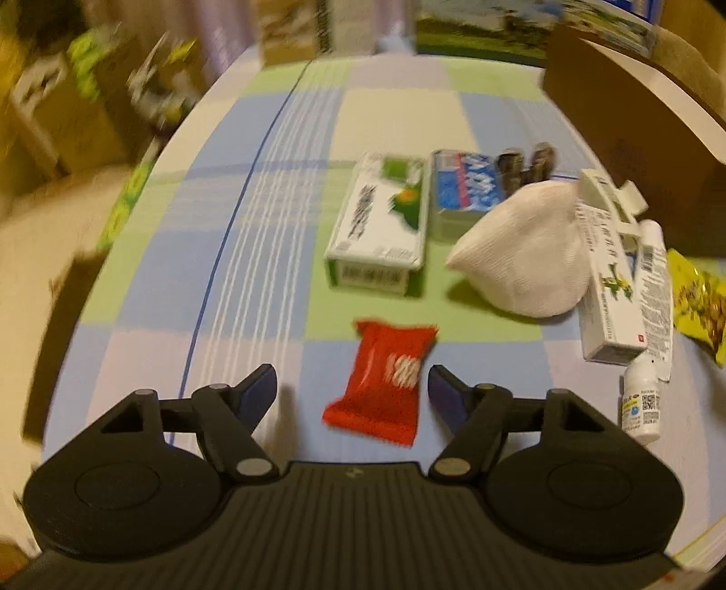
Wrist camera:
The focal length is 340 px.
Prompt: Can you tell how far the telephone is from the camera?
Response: I don't see any telephone in this image.

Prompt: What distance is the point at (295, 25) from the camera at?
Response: 38.7 cm

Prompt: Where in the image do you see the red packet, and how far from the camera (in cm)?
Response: (384, 379), 16.7 cm

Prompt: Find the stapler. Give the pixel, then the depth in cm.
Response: I can't spot any stapler.

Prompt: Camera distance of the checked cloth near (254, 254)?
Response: 23.5 cm

